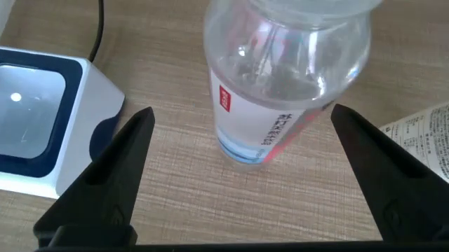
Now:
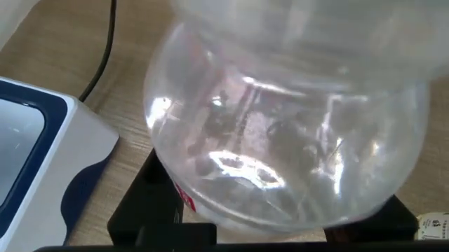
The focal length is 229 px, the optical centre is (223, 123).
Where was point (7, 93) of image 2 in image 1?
[26, 62]
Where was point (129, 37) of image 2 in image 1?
[117, 9]
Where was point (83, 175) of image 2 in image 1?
[102, 127]
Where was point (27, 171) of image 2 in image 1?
[60, 122]
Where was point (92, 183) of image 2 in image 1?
[109, 135]
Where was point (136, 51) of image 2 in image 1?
[126, 21]
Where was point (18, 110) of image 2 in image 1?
[38, 77]
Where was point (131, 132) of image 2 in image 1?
[134, 93]
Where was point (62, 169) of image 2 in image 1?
[86, 119]
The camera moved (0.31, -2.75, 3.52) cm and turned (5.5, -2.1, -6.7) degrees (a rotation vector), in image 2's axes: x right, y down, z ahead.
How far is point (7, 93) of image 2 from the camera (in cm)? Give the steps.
Same point in image 1: (26, 62)
Lens distortion: small
Without the rotation = (26, 62) rotated by (-5.5, 2.1, 6.7) degrees = (51, 66)
Shift in x = 51 - 7 = 44 px
Pixels from centre = 51 - 223 = -172 px
Depth = (focal length * move right - pixels from centre * move ahead) / shift = (229 * 0.31 - (-172) * 3.52) / 44 = (70.99 - (-605.44)) / 44 = 676.43 / 44 = 15.4 cm
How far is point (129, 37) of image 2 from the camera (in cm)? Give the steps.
Same point in image 1: (117, 9)
Lens distortion: small
Without the rotation = (117, 9) rotated by (-5.5, 2.1, 6.7) degrees = (143, 26)
Shift in x = 143 - 129 = 14 px
Pixels from centre = 143 - 223 = -80 px
Depth = (focal length * move right - pixels from centre * move ahead) / shift = (229 * 0.31 - (-80) * 3.52) / 14 = (70.99 - (-281.6)) / 14 = 352.59 / 14 = 25.2 cm
